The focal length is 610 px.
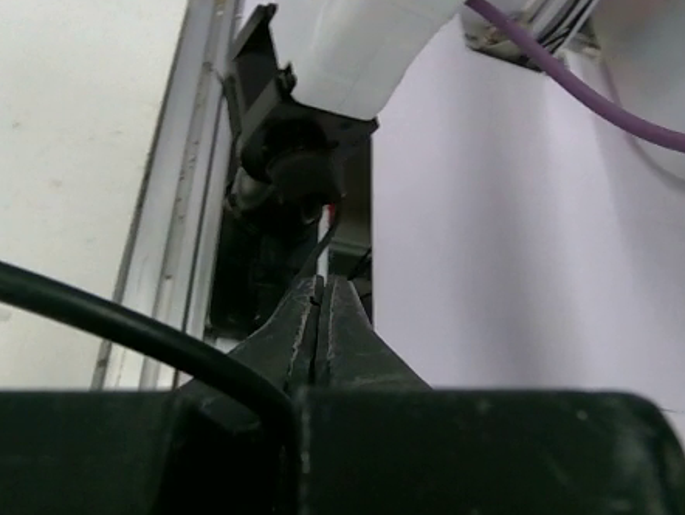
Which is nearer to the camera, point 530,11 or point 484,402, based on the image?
point 484,402

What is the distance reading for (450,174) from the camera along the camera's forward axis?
52.2 centimetres

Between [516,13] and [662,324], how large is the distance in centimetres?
33.9

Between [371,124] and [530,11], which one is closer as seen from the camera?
[371,124]

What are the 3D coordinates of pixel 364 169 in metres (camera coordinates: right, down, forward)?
(0.018, -0.071, 0.491)

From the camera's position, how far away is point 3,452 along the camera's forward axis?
0.03 m

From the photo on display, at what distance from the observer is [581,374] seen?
1.567ft

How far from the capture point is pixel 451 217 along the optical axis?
500 millimetres

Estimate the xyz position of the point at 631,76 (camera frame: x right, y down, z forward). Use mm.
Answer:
(313, -195, 642)

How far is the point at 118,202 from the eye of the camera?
396 millimetres

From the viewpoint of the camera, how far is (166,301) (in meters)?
0.39

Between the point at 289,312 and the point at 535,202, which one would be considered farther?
the point at 535,202

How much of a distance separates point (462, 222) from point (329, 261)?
5.09 inches

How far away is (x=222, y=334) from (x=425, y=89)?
310mm

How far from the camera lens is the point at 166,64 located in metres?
0.46

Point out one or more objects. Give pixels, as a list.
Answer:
- cable [36,297]

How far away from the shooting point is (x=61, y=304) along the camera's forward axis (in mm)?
68

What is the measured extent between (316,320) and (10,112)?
14.65 inches
